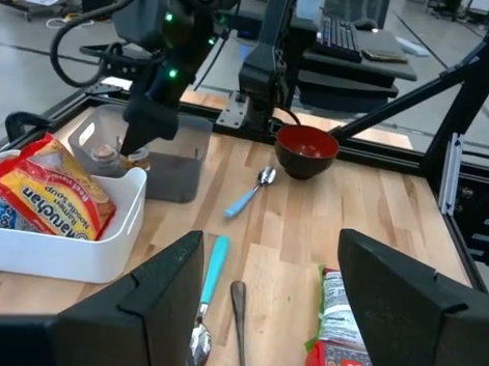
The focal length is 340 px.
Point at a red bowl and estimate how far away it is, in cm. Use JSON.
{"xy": [305, 161], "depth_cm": 56.5}
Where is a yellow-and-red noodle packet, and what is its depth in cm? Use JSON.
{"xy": [43, 181], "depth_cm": 37.3}
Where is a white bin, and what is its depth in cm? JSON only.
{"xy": [1, 249], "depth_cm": 36.0}
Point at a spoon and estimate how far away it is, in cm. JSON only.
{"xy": [268, 172], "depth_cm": 60.0}
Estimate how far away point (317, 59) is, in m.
1.06
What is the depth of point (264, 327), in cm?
38.0
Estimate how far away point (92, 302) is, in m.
0.06
